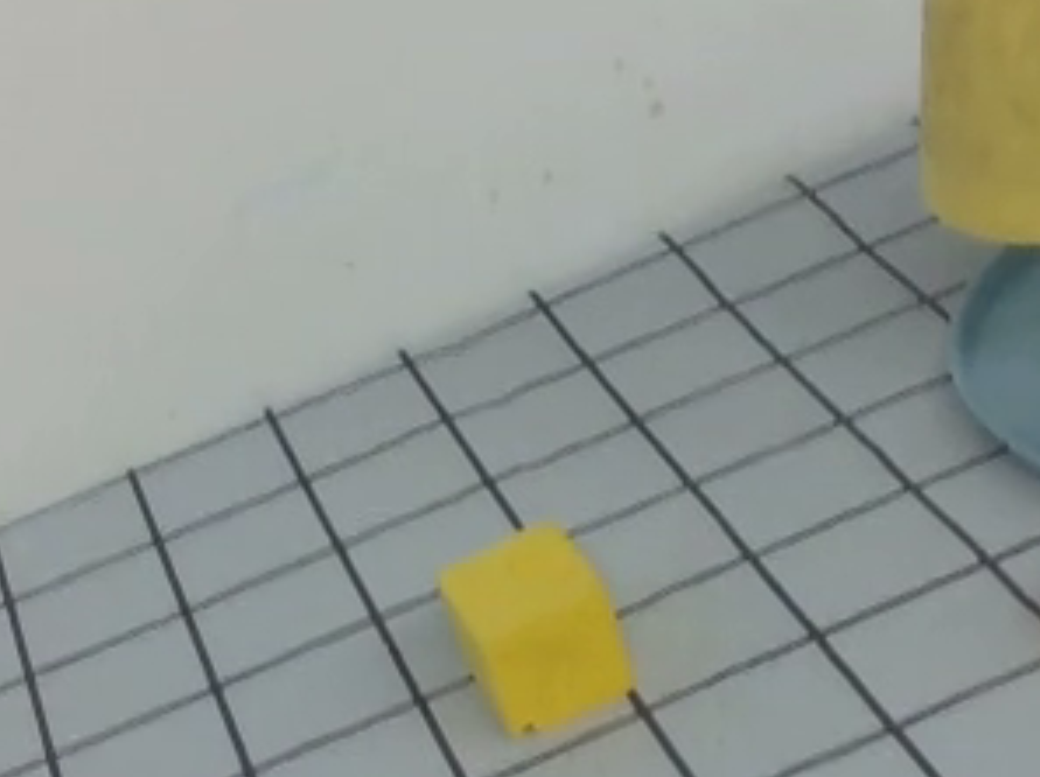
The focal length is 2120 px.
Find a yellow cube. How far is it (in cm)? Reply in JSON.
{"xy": [527, 603], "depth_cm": 52.5}
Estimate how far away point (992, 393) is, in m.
0.599
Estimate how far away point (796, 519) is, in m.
0.582
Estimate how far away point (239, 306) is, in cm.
68.6
